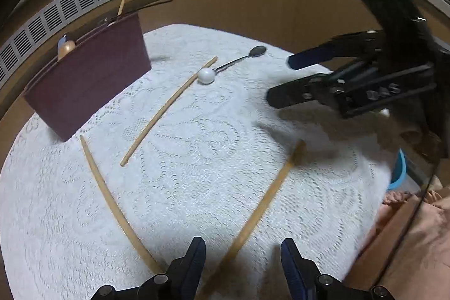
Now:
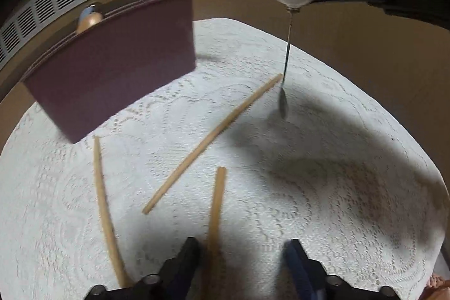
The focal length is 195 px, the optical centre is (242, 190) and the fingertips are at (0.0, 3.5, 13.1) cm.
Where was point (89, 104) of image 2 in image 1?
[75, 107]
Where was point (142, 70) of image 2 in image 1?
[110, 76]
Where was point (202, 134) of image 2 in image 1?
[158, 109]
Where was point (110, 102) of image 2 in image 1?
[91, 105]
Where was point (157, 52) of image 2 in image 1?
[119, 61]
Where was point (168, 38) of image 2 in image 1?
[126, 49]
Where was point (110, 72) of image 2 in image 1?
[87, 81]
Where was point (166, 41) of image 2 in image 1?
[125, 52]
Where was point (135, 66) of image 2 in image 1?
[105, 74]
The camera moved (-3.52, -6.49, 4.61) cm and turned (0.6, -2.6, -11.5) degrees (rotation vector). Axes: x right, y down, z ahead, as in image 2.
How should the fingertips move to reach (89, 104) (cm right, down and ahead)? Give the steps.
Match in image 1: (75, 107)
Lens distortion: too large to triangulate
Depth ≈ 14.3 cm
Right of the camera ≈ -16.1 cm
Down from the camera ≈ -9.1 cm
From the fingertips = (right, down, depth) - fingertips = (-16.1, -9.1, 14.3) - (0.0, 3.5, 13.1) = (-16.1, -12.6, 1.2) cm
Between the fingers? no
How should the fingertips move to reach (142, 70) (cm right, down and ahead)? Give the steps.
Match in image 1: (110, 76)
Lens distortion: too large to triangulate
Depth ≈ 16.1 cm
Right of the camera ≈ -10.8 cm
Down from the camera ≈ -13.0 cm
From the fingertips = (right, down, depth) - fingertips = (-10.8, -13.0, 16.1) - (0.0, 3.5, 13.1) = (-10.8, -16.5, 3.0) cm
Between the fingers? no
